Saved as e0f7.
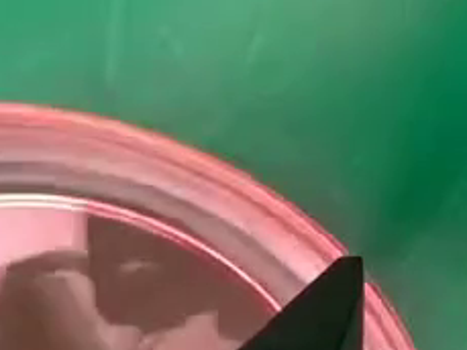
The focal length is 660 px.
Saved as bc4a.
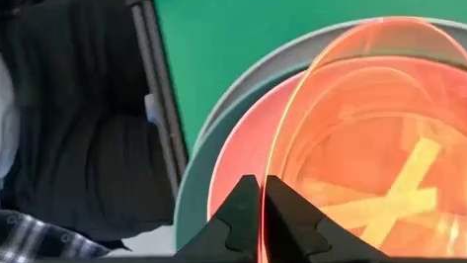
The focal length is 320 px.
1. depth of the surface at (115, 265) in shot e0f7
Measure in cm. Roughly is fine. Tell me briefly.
Roughly 14 cm.
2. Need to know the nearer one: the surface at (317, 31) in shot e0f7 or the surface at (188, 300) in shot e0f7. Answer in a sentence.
The surface at (317, 31) in shot e0f7 is closest.
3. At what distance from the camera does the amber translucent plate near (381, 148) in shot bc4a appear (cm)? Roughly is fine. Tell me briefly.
Close to 17 cm.
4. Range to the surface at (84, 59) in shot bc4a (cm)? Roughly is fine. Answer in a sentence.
It's about 51 cm away.
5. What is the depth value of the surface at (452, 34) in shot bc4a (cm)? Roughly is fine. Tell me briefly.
Close to 16 cm.
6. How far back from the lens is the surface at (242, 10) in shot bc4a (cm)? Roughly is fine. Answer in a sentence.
It's about 24 cm away.
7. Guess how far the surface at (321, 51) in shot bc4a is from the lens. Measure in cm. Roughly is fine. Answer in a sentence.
That's 19 cm.
